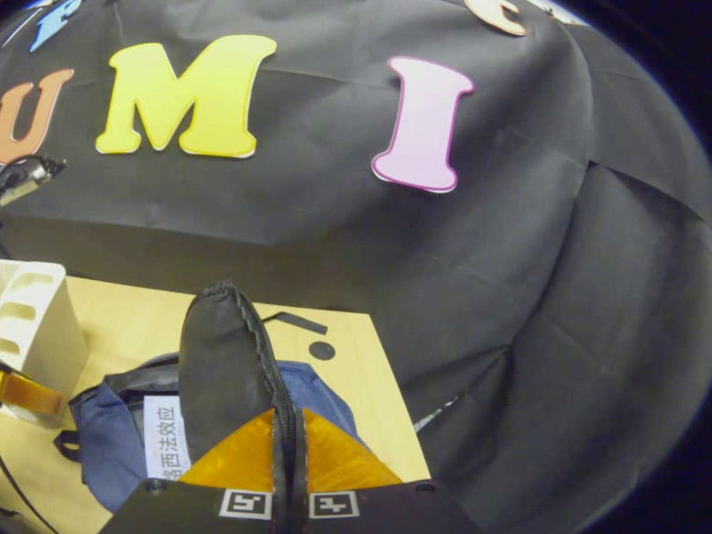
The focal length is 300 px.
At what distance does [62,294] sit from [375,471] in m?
0.493

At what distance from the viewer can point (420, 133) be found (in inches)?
20.12

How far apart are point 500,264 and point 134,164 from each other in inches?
33.40

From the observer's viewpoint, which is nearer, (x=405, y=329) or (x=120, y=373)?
(x=120, y=373)

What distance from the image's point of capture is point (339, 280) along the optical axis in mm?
685

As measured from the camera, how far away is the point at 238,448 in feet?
0.283

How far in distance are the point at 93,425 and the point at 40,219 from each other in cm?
59.8

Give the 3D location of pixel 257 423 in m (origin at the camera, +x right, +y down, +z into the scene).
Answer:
(-0.040, 0.076, 0.108)

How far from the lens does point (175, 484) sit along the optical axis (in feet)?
0.169

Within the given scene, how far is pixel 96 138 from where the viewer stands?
0.417 meters

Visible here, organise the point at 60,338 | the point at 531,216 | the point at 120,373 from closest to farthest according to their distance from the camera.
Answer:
the point at 60,338
the point at 120,373
the point at 531,216

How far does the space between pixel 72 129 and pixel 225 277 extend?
57.2cm

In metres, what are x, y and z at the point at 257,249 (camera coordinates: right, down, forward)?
(-0.201, -0.045, 0.601)

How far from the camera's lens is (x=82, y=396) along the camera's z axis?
0.273 metres

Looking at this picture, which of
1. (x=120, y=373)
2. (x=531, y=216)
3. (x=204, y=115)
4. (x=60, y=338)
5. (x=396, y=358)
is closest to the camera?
(x=60, y=338)

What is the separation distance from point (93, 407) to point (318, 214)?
55.7cm

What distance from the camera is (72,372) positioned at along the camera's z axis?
30.2cm

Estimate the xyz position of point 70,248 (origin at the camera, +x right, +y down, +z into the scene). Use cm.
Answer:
(-70.4, -9.0, 50.9)

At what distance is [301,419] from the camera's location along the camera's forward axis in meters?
0.117

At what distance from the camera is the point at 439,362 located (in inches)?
32.15

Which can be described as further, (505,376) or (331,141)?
(505,376)

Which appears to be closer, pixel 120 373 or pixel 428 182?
pixel 120 373

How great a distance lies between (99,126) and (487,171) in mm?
818
